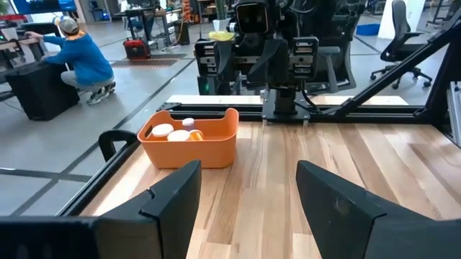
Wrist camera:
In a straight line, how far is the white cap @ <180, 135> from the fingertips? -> 0.386m
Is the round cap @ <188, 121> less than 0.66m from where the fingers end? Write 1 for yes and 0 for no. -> 1
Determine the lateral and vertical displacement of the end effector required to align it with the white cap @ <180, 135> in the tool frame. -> Left 0.117m, down 0.116m
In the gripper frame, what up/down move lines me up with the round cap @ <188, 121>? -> Down 0.105m
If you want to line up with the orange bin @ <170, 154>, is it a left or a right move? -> Left
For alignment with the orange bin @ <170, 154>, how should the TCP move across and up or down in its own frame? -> Left 0.133m, down 0.144m
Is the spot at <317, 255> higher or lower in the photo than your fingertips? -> Lower
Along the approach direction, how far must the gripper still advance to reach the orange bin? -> 0.321m
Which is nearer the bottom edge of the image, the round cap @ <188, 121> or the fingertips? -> The fingertips
